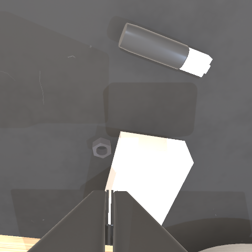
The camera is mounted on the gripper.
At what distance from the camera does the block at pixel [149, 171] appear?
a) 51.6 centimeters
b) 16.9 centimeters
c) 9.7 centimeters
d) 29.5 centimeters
b
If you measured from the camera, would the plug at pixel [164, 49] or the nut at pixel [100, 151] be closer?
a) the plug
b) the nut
a
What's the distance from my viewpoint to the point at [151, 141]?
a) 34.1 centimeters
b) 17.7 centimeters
b
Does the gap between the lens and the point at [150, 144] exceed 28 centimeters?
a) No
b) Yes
a
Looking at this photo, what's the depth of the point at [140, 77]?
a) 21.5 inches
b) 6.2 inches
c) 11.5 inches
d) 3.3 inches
b
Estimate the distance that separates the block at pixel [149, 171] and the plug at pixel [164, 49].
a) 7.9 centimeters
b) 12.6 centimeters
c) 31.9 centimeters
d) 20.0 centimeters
a
